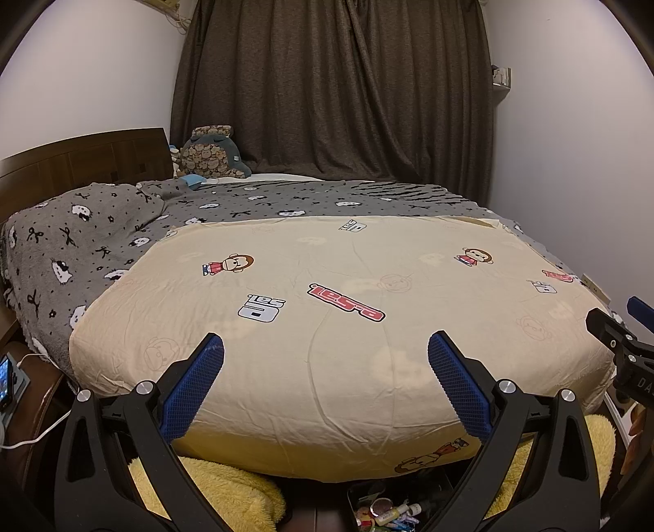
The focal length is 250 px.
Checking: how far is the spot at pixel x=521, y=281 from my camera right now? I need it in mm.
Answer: around 444 mm
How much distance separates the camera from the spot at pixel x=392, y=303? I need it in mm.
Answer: around 404 mm
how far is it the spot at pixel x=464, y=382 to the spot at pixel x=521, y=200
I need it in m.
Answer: around 2.012 m
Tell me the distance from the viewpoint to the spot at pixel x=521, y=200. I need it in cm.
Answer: around 142.4 cm
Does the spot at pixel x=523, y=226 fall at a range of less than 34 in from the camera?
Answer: no
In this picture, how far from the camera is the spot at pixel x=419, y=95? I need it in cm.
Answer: around 147.3 cm
